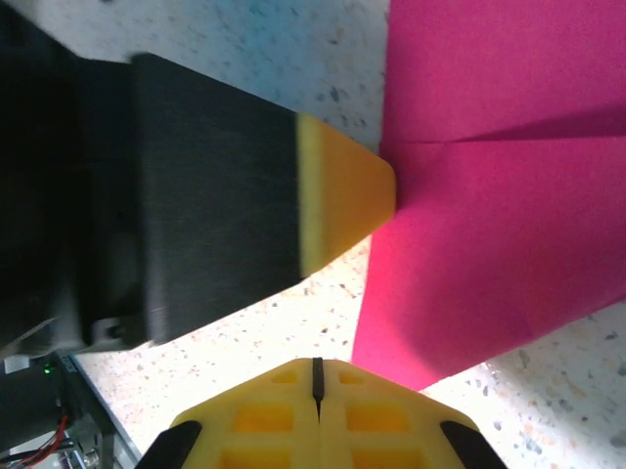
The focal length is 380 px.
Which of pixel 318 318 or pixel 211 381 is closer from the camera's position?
pixel 318 318

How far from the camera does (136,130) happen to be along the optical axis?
0.072 meters

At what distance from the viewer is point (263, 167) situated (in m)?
0.078

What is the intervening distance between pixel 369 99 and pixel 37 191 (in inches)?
3.42

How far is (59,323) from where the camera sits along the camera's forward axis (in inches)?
3.13

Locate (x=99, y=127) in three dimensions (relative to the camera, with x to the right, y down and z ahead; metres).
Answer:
(-0.043, -0.022, 0.076)

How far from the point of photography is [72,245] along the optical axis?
0.258ft

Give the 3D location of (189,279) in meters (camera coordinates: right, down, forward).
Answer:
(-0.025, 0.008, 0.077)

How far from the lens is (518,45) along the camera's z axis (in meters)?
0.086

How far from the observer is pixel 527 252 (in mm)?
90

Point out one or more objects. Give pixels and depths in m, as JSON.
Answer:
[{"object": "sheet", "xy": [509, 245], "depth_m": 0.093}]

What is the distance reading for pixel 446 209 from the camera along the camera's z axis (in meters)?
0.102

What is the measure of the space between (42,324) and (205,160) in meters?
0.048

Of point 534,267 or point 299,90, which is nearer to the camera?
point 534,267

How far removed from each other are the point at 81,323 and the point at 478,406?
0.100 metres

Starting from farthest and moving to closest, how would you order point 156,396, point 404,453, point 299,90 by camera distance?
point 156,396, point 299,90, point 404,453

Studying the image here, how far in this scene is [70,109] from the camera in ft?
0.256

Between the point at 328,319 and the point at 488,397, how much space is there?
56 mm
